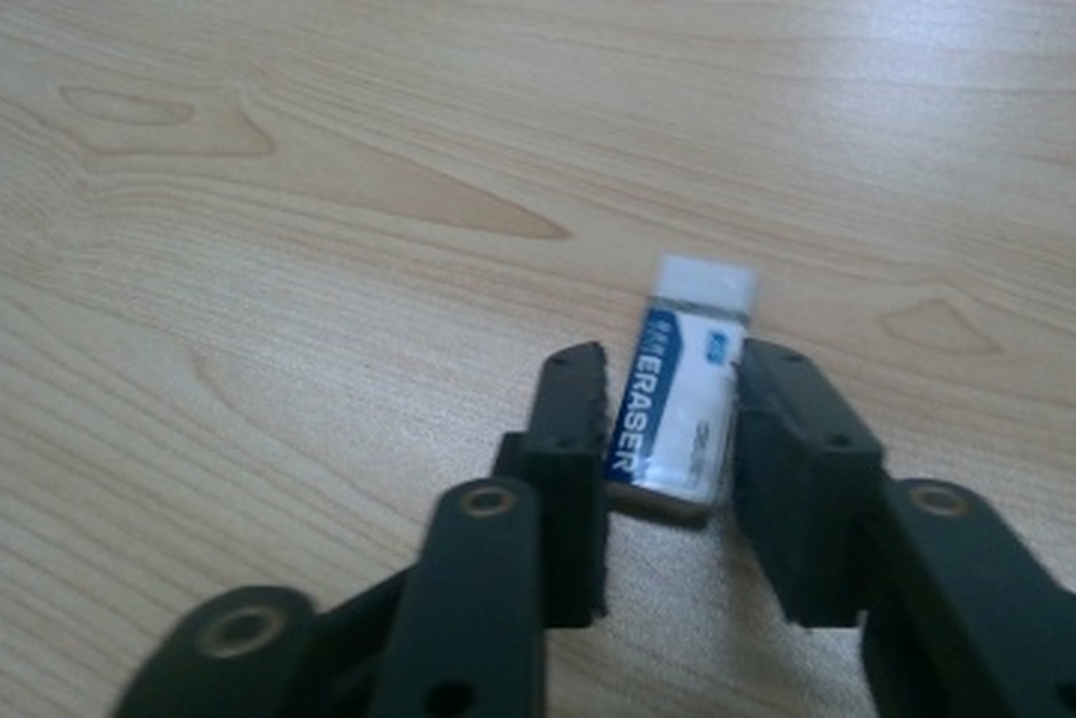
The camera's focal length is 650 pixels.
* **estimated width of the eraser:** 0.015m
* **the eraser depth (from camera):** 0.091m
